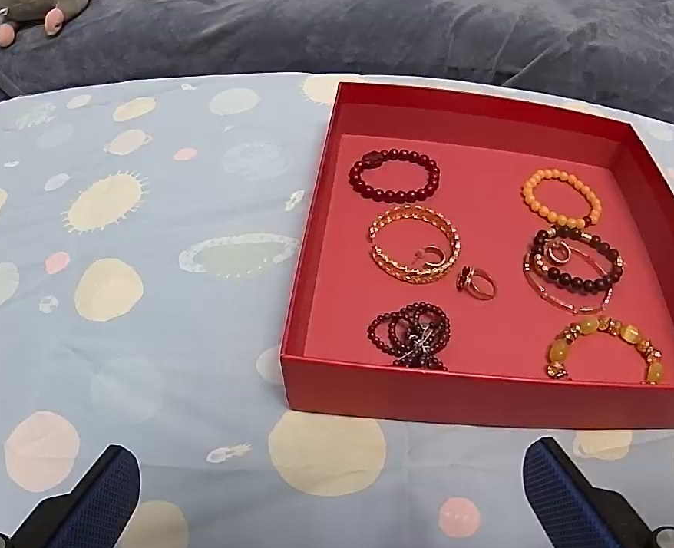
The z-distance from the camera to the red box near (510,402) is 19.2 cm.
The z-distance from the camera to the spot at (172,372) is 23.2 cm.
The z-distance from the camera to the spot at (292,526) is 18.3 cm.
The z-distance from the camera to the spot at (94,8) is 80.3 cm.
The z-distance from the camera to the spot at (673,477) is 18.9 cm.
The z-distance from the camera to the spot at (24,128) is 41.3 cm.
